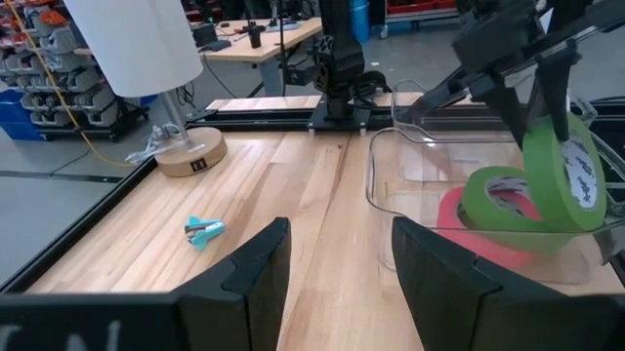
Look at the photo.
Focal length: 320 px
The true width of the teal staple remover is 4.8 centimetres.
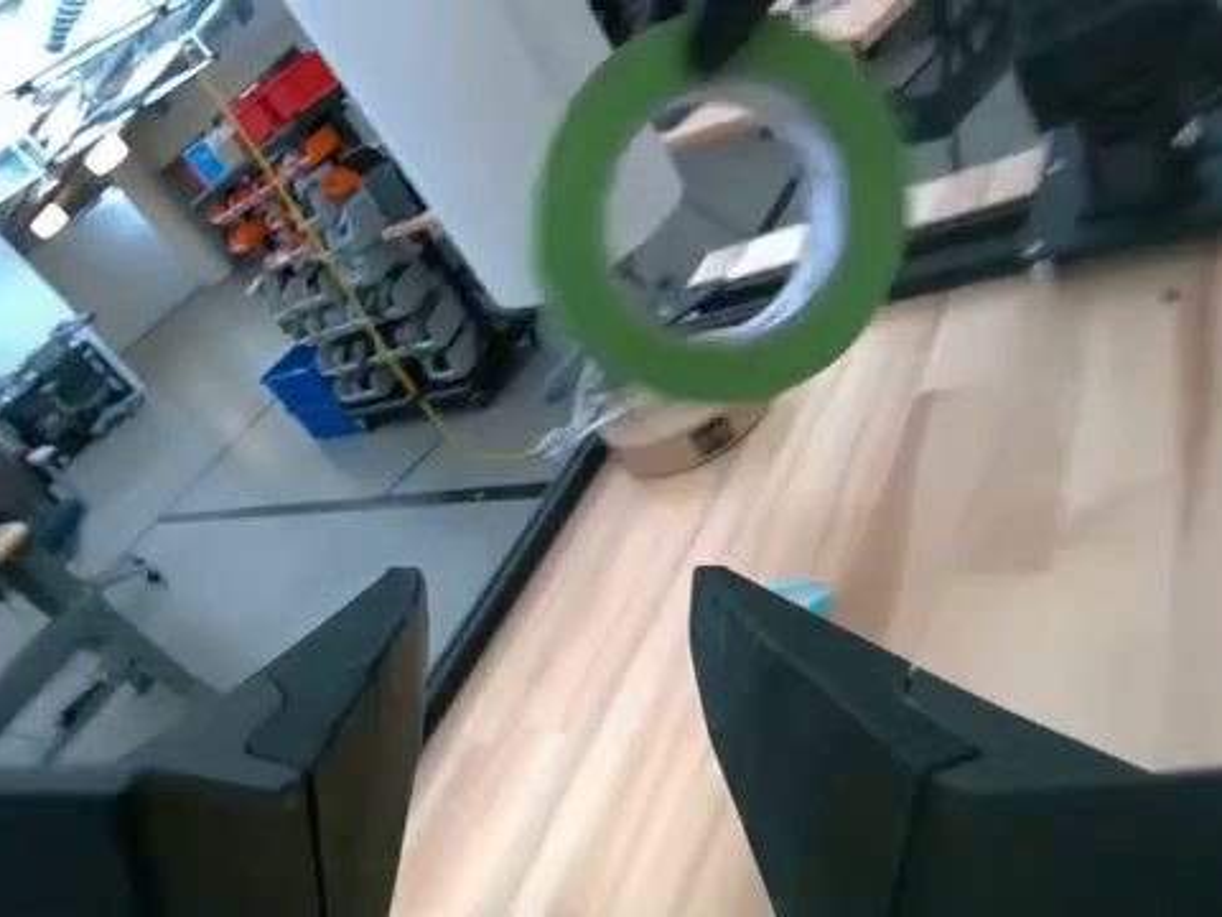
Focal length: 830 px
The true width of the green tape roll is 11.4 centimetres.
